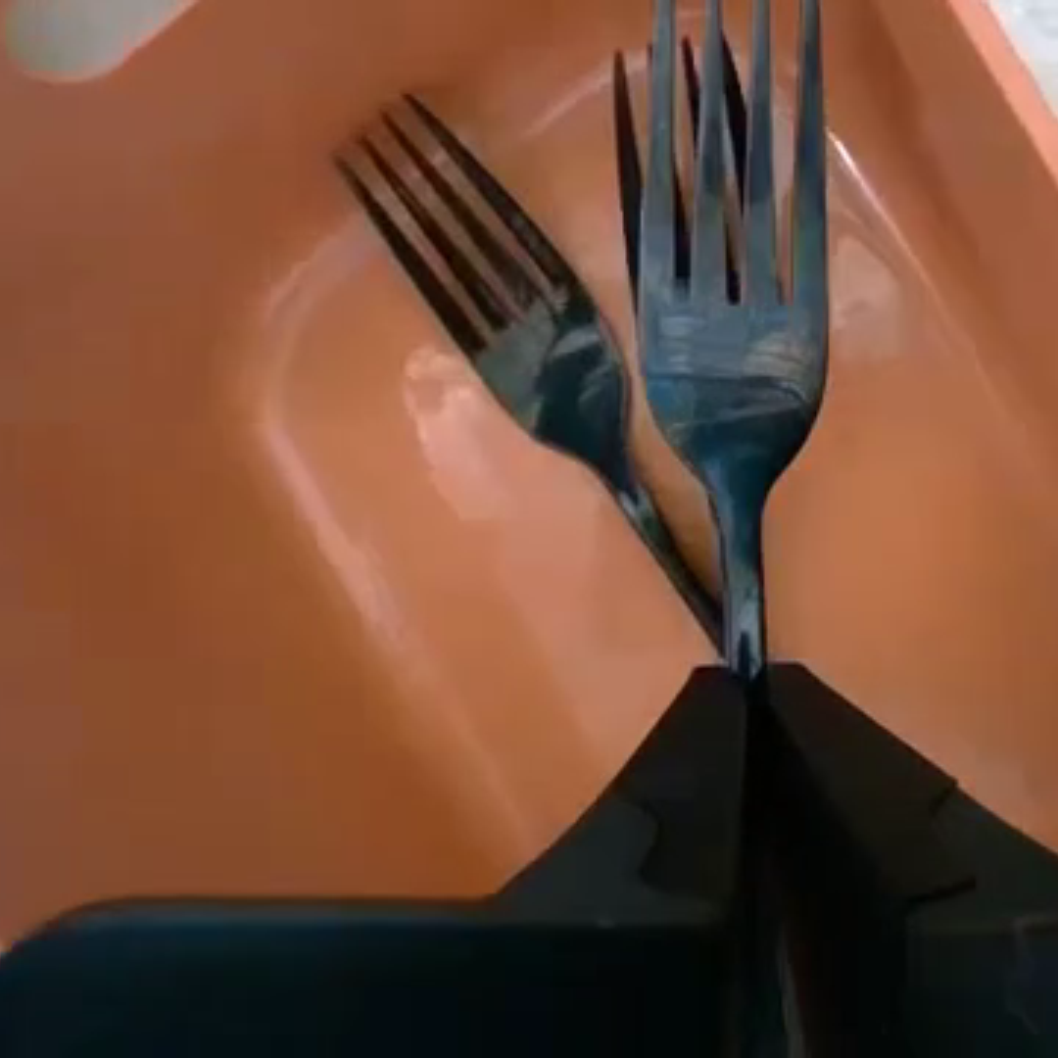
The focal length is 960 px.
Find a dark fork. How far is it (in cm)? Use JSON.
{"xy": [533, 336], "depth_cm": 15.9}
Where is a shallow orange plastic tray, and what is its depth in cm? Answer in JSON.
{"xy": [251, 636], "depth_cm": 15.8}
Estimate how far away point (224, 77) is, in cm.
12.8
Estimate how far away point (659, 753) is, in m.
0.081
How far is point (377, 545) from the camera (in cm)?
17.8
